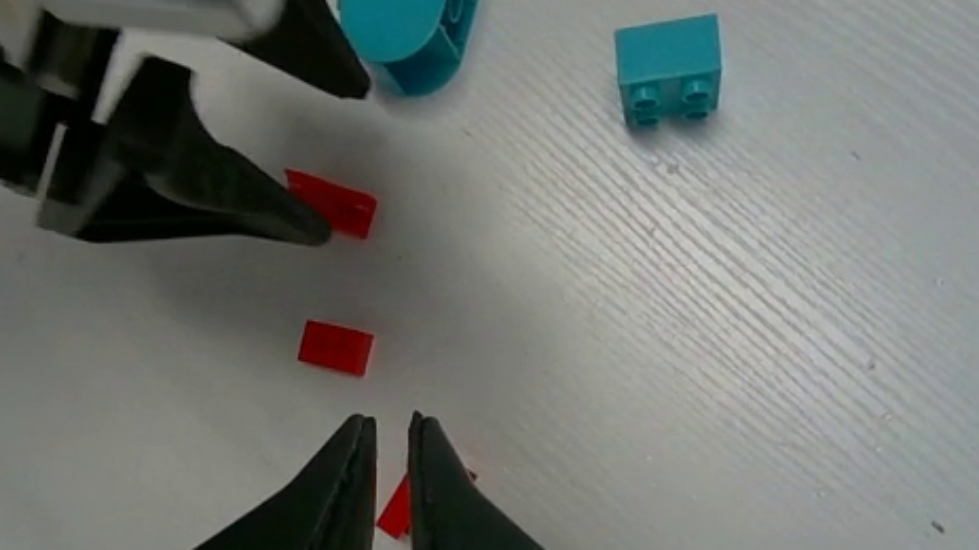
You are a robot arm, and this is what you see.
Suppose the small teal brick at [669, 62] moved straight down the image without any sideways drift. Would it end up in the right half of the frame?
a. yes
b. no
a.
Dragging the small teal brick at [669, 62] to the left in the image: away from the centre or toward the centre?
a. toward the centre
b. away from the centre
a.
